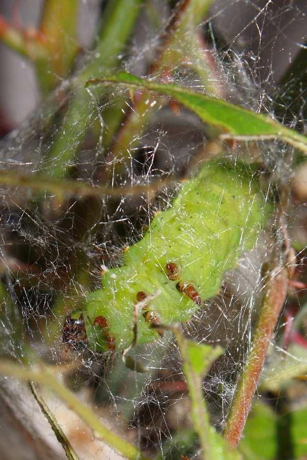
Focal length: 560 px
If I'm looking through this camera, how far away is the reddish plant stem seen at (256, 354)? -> around 128 mm
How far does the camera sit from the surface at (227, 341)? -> around 132 mm
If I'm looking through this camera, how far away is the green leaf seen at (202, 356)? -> around 91 mm
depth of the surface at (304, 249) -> around 141 mm
